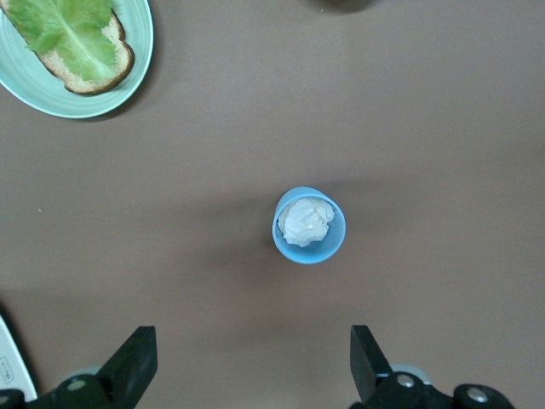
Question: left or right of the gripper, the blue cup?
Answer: Right

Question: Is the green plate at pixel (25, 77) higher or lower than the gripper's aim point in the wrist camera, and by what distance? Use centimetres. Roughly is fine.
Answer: Up 20 cm

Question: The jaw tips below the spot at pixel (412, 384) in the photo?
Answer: No

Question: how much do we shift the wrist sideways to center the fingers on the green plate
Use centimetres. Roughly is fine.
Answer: Left 29 cm

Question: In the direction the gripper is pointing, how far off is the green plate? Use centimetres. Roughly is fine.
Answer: 24 cm

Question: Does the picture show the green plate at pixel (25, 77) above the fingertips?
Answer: Yes

